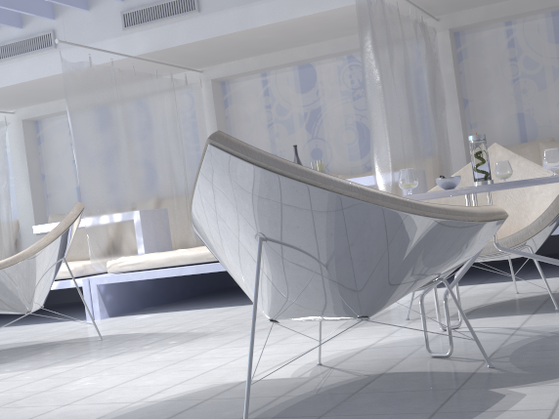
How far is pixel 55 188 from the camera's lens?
29.2ft

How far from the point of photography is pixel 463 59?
7.12 metres

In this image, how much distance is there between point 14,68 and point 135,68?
1.05 m

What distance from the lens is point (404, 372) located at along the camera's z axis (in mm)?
2622

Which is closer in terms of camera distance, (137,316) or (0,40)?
(137,316)

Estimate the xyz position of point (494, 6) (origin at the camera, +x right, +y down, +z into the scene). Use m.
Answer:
(1.69, -1.60, 6.80)

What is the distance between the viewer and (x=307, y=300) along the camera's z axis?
240 centimetres

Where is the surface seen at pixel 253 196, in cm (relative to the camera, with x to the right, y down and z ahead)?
(-7, -3, 227)

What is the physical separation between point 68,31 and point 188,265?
101 inches

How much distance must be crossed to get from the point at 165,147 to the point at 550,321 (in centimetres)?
453

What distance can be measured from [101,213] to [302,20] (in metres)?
2.08

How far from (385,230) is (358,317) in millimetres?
293

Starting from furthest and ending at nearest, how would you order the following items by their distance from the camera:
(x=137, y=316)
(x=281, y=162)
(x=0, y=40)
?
(x=0, y=40) → (x=137, y=316) → (x=281, y=162)

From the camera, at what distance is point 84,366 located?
3706 millimetres

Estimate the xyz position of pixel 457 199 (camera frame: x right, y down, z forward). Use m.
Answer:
(0.87, -0.05, 4.22)

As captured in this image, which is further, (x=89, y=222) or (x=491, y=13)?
(x=491, y=13)

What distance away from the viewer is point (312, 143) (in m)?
7.71

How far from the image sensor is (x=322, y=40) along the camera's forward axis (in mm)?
7364

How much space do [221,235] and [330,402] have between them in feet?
1.82

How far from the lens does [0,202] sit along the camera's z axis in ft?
28.1

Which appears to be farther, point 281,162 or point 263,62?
point 263,62

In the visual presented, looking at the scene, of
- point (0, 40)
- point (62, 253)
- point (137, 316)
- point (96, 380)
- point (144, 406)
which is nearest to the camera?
point (144, 406)

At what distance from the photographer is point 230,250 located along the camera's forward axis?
8.15 ft
